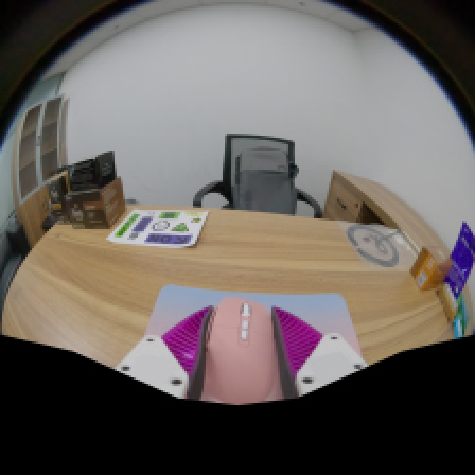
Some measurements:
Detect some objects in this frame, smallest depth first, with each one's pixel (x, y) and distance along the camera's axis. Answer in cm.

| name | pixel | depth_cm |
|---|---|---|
| blue pink mouse pad | [174, 304] | 21.5 |
| brown cardboard box | [100, 208] | 32.2 |
| white sticker sheet | [141, 227] | 36.0 |
| gray backpack | [264, 179] | 94.1 |
| black office chair | [259, 172] | 94.2 |
| wooden drawer cabinet | [342, 204] | 95.2 |

